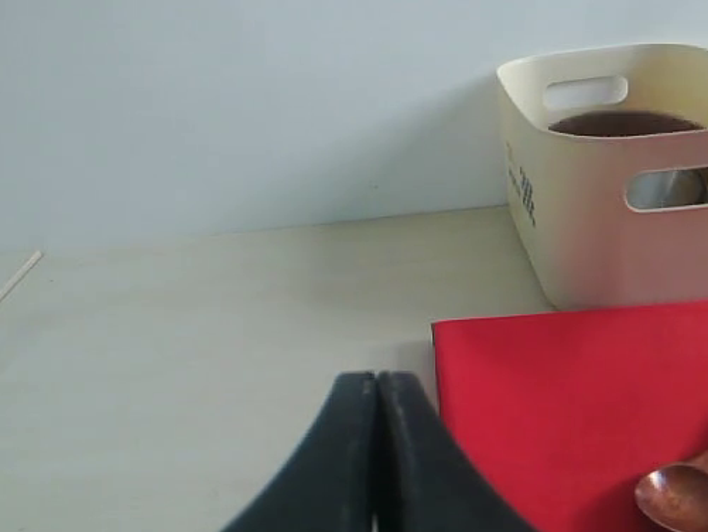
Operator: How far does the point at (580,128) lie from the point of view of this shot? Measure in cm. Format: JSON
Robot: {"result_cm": 62.6}
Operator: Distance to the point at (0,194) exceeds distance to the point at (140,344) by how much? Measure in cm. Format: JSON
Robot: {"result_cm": 13.1}
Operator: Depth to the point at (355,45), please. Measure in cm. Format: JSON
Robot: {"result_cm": 60.0}
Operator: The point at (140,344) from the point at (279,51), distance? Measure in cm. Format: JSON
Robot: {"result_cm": 27.2}
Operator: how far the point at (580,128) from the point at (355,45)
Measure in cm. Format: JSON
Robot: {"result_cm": 21.7}
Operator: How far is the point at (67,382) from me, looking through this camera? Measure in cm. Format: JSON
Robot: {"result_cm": 50.7}
